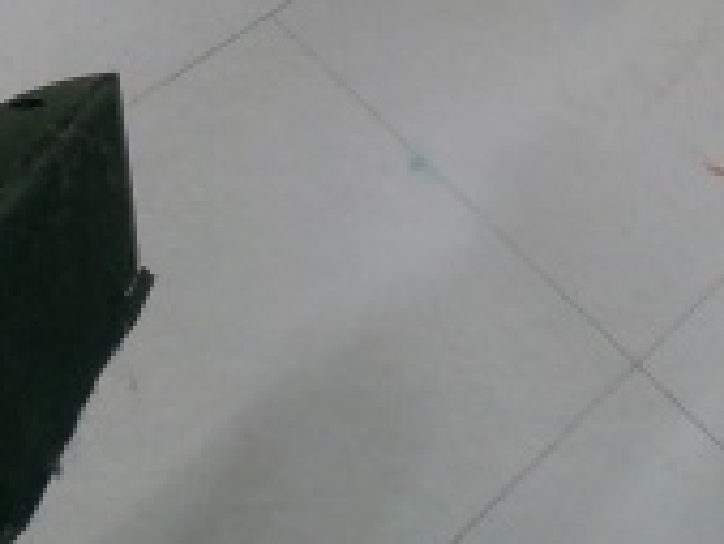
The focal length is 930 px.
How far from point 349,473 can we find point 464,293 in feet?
0.114

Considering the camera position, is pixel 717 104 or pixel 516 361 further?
pixel 717 104

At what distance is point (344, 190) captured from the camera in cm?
16.1

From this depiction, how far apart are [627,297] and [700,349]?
0.046ft

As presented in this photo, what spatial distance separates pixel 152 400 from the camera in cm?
14.4

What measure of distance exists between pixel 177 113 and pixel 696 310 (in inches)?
3.77

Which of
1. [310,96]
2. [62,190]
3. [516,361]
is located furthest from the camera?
[310,96]

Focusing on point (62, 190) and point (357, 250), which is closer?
point (62, 190)

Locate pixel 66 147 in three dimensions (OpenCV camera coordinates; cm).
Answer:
(-2.8, -1.2, 9.0)

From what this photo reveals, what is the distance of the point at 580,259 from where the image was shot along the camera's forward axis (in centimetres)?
15.6

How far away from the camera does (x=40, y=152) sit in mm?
87

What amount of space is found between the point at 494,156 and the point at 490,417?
0.047 m

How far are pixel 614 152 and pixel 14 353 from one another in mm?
115

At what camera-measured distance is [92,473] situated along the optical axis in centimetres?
14.0

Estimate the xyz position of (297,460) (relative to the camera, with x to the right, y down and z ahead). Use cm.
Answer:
(-0.9, 2.8, 14.1)

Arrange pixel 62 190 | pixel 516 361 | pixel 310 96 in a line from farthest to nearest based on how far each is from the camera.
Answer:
pixel 310 96 > pixel 516 361 > pixel 62 190

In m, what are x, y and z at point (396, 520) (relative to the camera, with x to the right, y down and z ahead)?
(0.005, 0.036, 0.137)

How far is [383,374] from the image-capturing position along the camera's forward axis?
0.481ft

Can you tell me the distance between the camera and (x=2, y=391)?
3.16 inches

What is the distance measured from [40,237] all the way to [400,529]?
0.074 m

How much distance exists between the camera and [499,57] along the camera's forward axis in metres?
0.173

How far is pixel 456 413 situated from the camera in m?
0.144

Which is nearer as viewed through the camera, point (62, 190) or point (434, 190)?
point (62, 190)
